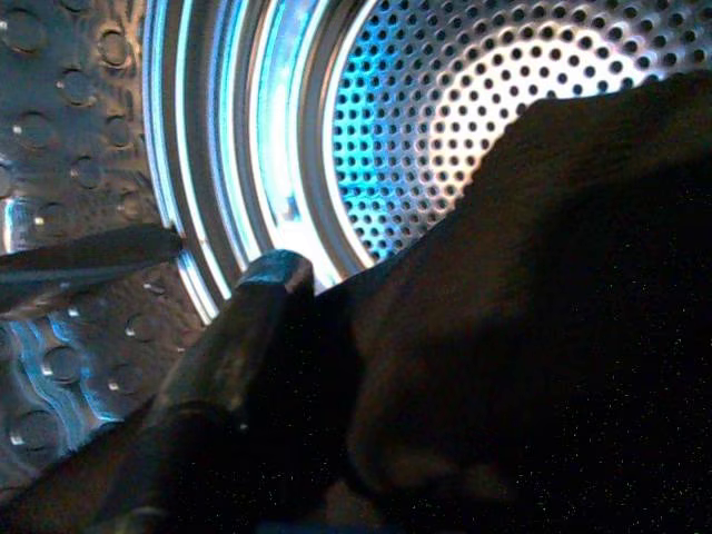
Range to point (151, 118)?
~36 centimeters
Quick one: the washer drum located at (446, 145) nearer the lens than point (275, 288)?
Nope
Which of these two is further from the camera: point (138, 332), point (246, 160)?
Point (246, 160)
